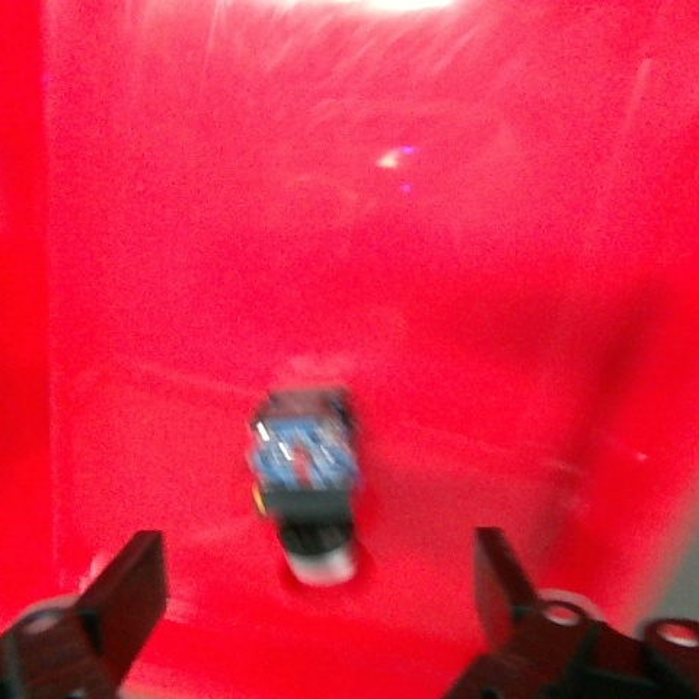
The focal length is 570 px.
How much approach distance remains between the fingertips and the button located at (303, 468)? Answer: around 35 mm
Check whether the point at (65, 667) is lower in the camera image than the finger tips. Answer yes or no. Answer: yes
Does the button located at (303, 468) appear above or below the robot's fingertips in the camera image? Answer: above
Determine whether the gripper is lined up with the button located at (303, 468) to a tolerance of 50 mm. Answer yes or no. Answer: yes
